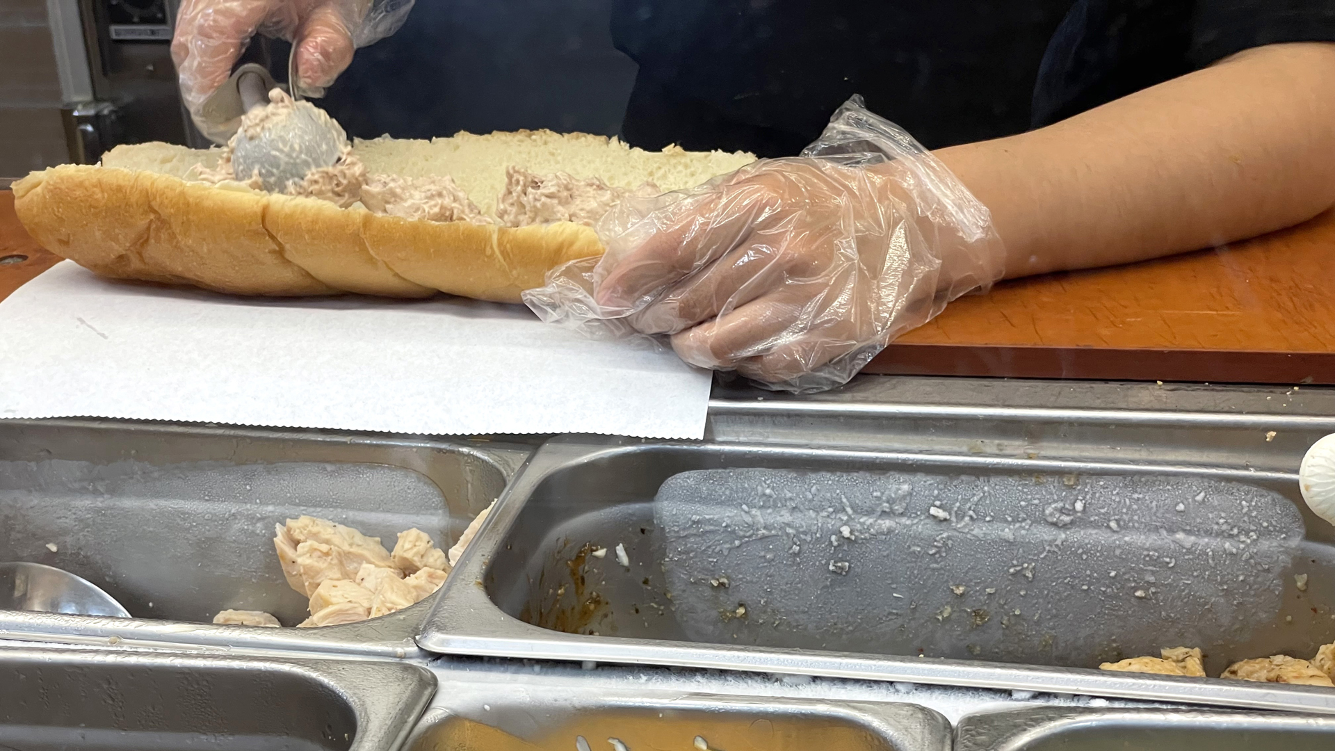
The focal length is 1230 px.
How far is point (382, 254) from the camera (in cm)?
47.7
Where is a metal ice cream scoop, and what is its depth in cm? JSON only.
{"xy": [277, 134], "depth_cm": 50.1}
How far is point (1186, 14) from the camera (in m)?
0.55
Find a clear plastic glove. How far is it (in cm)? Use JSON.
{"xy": [788, 261], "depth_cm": 43.1}
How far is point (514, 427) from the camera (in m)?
0.43
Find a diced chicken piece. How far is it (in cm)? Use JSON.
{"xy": [325, 558], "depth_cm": 41.8}
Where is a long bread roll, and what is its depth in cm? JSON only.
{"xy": [334, 238], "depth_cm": 47.7}
